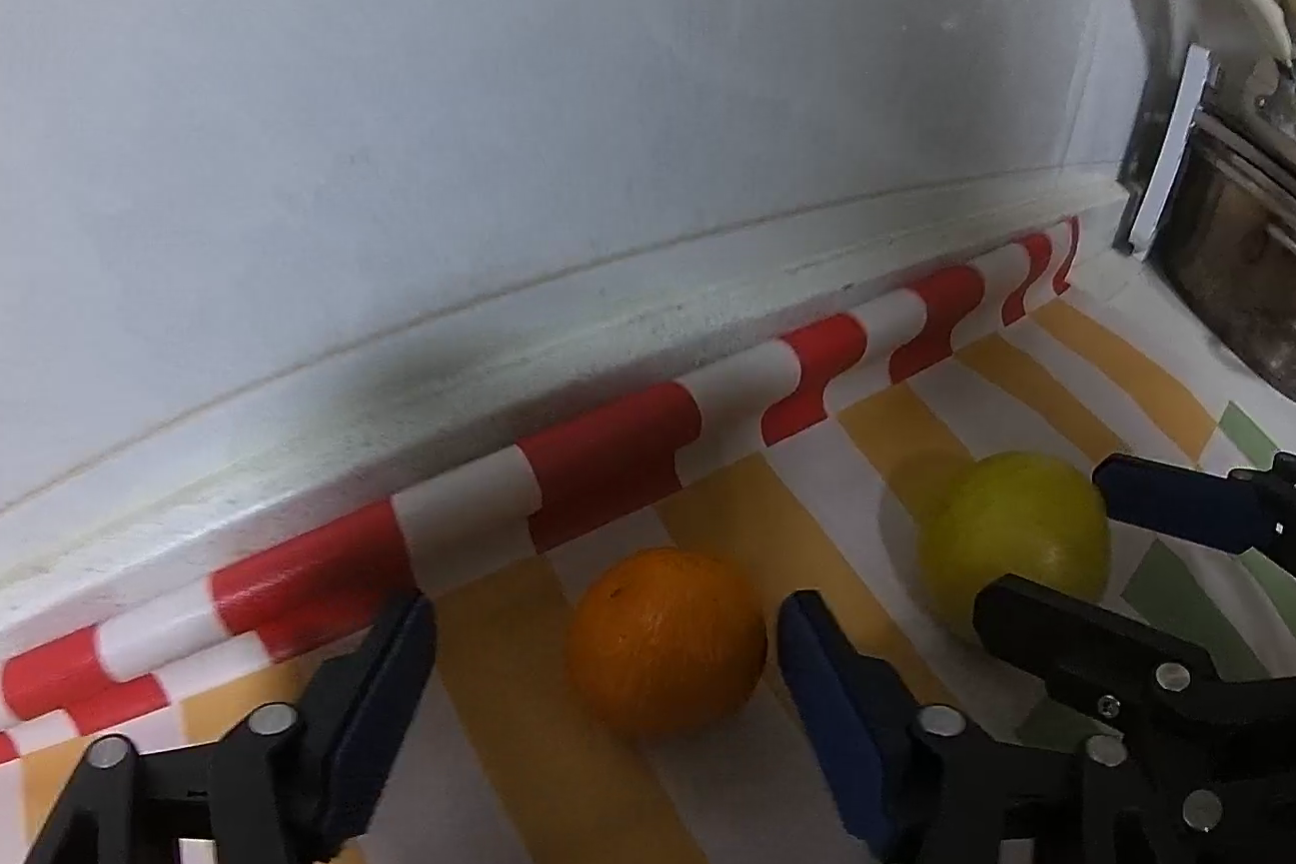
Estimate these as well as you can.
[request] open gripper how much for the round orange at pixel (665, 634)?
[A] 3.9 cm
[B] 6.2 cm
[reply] A
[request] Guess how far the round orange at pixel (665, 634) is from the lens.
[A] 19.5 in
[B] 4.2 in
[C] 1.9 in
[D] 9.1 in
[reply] B
